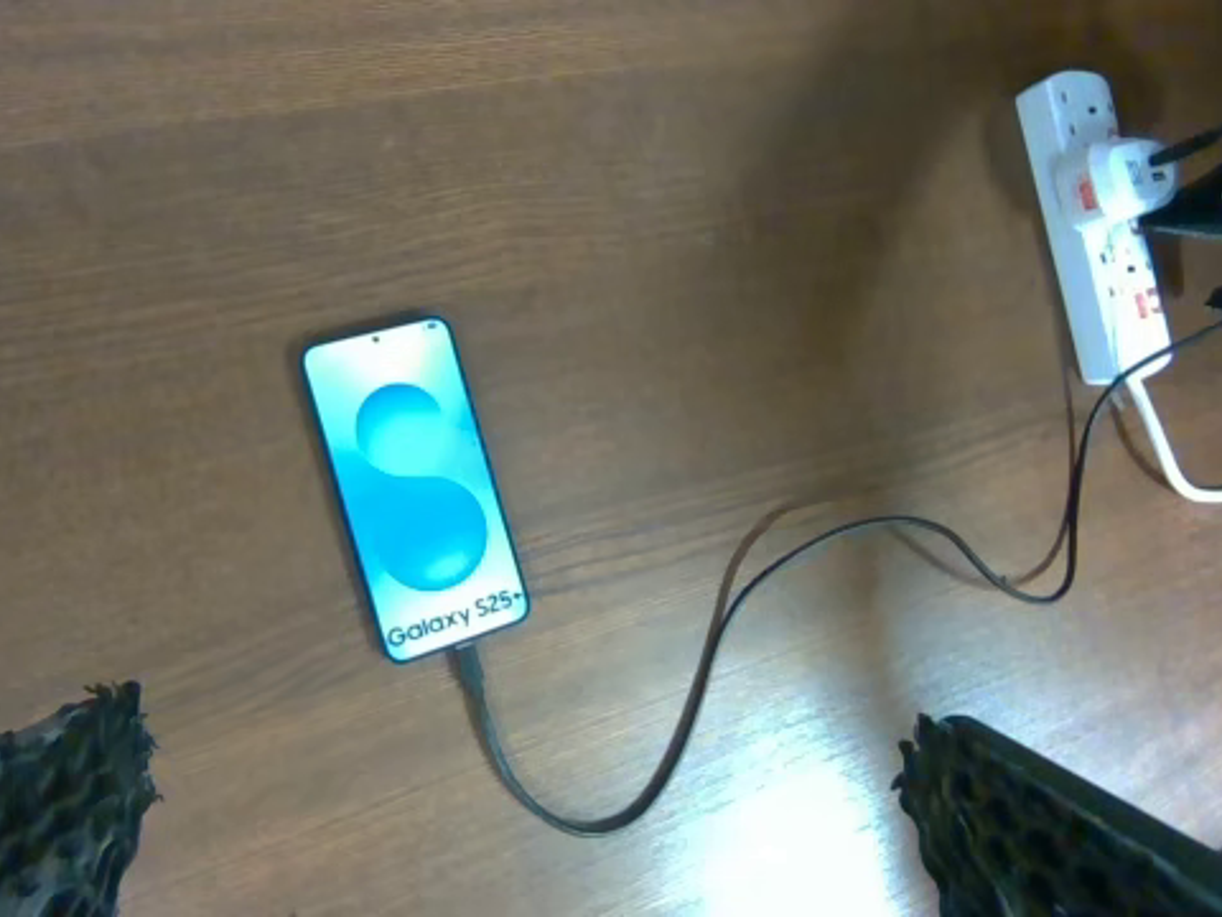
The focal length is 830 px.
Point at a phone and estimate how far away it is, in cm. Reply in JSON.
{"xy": [408, 462], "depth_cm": 40.2}
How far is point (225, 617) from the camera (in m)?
0.38
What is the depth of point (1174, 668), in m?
0.56
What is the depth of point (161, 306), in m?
0.38
